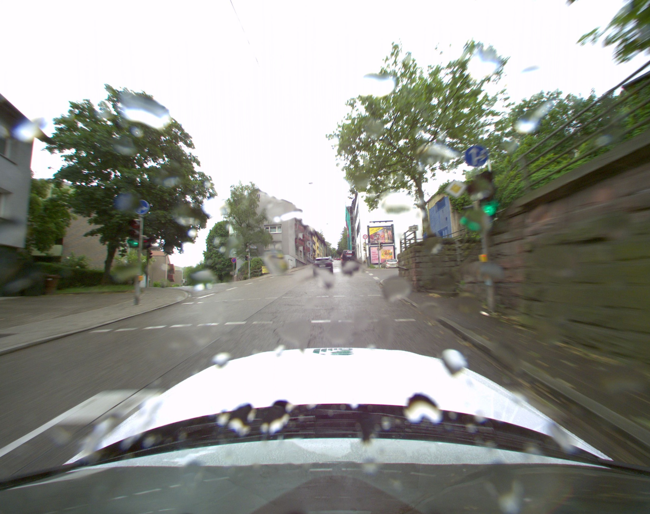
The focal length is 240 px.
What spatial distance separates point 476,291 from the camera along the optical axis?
6.98 m

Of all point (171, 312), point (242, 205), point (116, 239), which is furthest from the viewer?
point (242, 205)

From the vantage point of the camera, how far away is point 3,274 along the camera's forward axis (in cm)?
1079

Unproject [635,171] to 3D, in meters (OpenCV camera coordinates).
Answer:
(3.98, -1.08, 3.16)

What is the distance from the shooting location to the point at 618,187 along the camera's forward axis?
3.30 m

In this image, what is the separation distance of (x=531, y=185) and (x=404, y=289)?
20.7 feet

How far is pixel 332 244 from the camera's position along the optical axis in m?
20.4

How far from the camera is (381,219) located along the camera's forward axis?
1522 inches

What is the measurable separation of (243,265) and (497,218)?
116 ft

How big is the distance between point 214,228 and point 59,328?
59552mm

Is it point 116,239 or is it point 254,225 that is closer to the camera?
point 116,239

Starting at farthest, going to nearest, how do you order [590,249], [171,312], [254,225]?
[254,225], [171,312], [590,249]

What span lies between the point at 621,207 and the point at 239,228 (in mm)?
36753

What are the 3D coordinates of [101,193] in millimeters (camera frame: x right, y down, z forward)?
(-11760, -3172, 12548)

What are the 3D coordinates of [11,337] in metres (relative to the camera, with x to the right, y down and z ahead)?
(-7.34, 1.86, 5.62)

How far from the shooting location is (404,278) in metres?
11.6

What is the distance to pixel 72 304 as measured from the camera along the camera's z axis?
32.3ft

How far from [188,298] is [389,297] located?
9892mm

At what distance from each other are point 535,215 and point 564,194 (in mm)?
600

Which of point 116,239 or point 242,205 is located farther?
point 242,205

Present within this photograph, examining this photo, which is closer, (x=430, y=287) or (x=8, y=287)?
(x=430, y=287)

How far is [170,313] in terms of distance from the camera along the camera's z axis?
8013 mm

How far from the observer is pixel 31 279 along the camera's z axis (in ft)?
37.0
